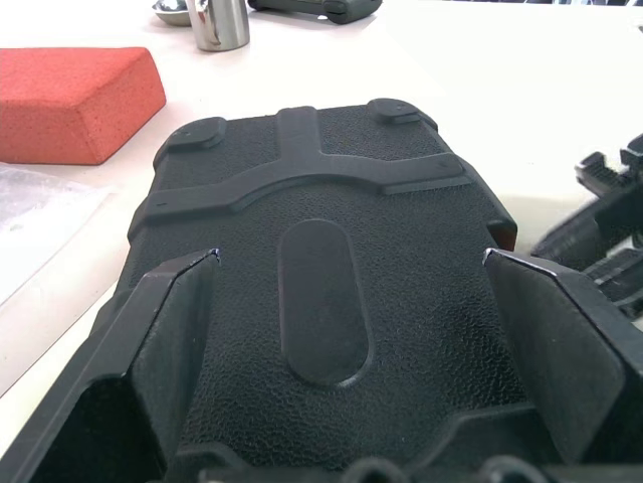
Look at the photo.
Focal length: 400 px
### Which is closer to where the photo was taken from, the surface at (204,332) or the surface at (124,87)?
The surface at (204,332)

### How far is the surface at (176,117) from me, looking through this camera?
Around 32.8 centimetres

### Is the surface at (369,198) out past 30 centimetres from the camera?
Nope

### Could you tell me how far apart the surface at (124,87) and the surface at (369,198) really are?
Around 24.9 centimetres

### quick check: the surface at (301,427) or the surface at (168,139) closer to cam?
The surface at (301,427)

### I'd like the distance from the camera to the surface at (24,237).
Around 21.5 centimetres

